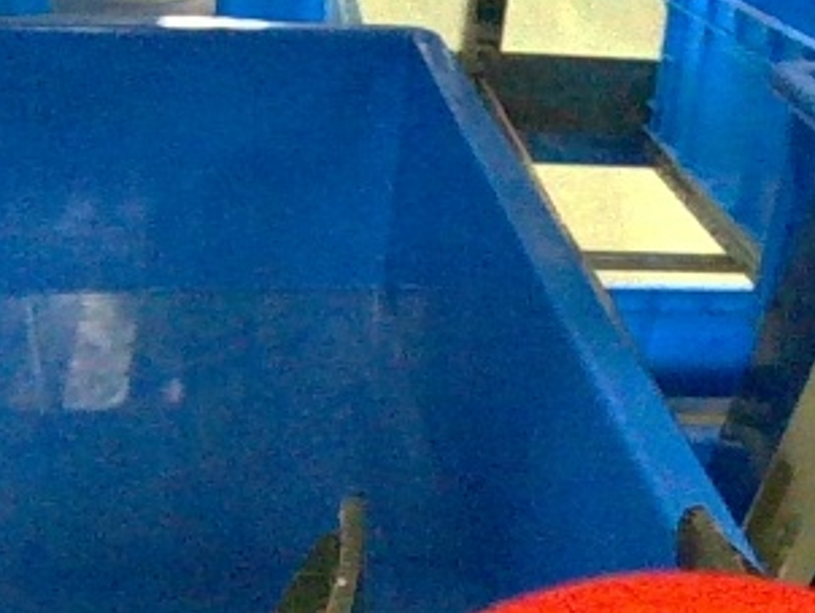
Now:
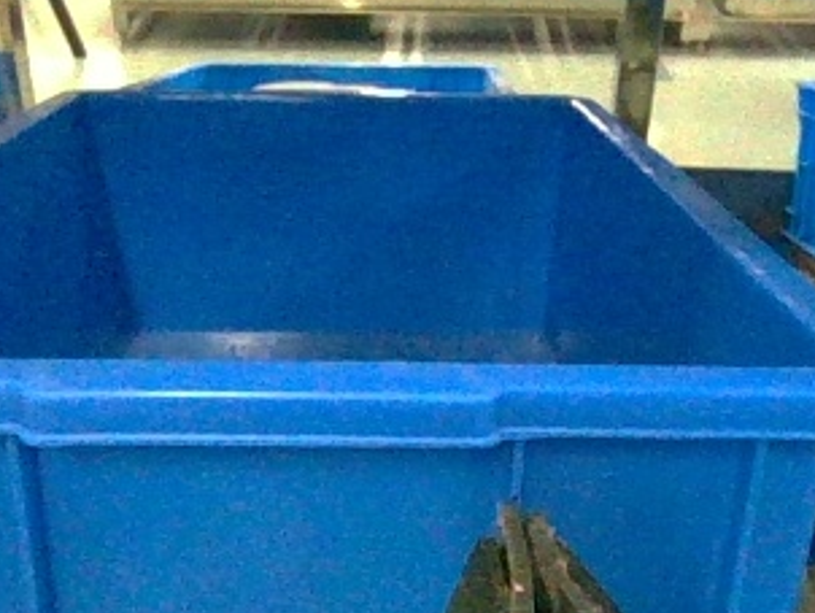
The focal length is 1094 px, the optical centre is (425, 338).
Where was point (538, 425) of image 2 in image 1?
out of view
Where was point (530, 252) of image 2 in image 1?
[368, 204]
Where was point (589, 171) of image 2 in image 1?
[431, 136]
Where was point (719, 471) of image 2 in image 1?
out of view
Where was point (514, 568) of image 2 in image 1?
on the gripper
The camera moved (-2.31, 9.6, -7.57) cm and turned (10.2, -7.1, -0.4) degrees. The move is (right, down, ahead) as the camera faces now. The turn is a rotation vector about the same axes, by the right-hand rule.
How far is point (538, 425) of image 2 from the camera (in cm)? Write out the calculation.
In image 1: out of view, so can't triangulate
Estimated depth ≈ 28.5 cm
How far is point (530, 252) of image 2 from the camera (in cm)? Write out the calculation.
In image 1: (368, 204)
Lens distortion: small
With the camera's turn undone = (368, 204) rotated by (-10.2, 7.1, 0.4) degrees = (504, 400)
Parallax in y = 400 − 252 = 148 px
Pixels from centre = 400 − 338 = 62 px
Depth = (focal length × move down − pixels from centre × move ahead) ÷ parallax = (1094 × 9.6 − 62 × (-7.57)) ÷ 148 = (10502.4 − (-469.34)) ÷ 148 = 10971.74 ÷ 148 = 74.1 cm
